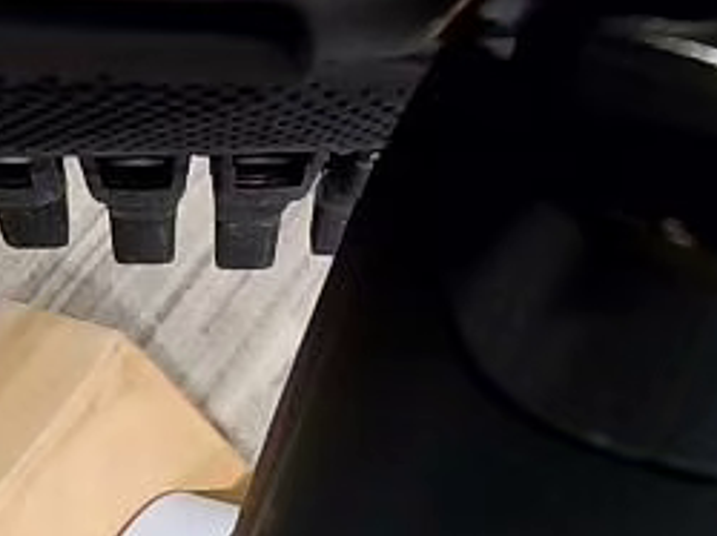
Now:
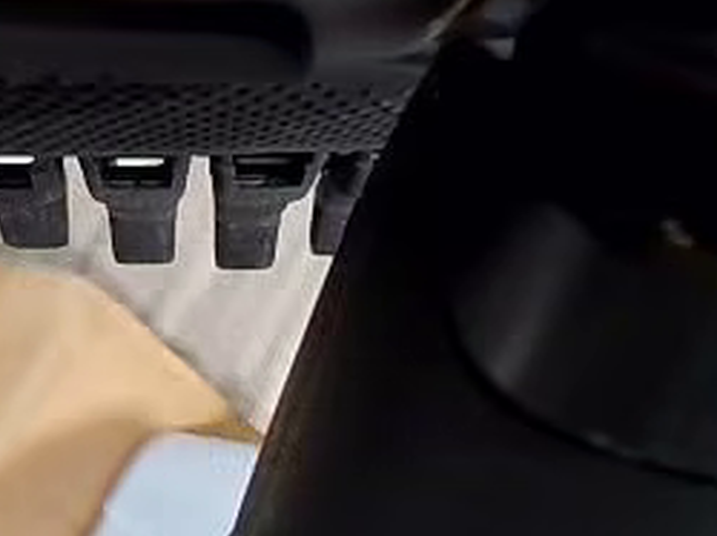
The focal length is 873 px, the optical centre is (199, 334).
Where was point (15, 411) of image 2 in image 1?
[35, 452]
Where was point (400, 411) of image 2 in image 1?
on the gripper
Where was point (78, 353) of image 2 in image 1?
[106, 405]
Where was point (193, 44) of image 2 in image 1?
on the gripper
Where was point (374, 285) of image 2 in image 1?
on the gripper
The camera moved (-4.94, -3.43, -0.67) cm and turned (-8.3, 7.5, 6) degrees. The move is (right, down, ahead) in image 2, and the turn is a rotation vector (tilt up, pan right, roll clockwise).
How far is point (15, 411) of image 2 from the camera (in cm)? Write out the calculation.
In image 1: (35, 452)
Lens distortion: small
Without the rotation = (35, 452) rotated by (8.3, -7.5, -6) degrees = (-77, 350)
Disparity in x = -77 − 15 = -92 px
Pixels from centre = -77 − 199 = -276 px
Depth = (focal length × move right − pixels from centre × move ahead) / disparity = (873 × (-4.94) − (-276) × (-0.67)) / (-92) = (-4312.62 − 184.92) / (-92) = -4497.54 / (-92) = 48.9 cm
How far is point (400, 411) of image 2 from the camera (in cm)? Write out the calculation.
In image 1: it moves with the camera, so can't triangulate
Estimated depth ≈ 6.5 cm
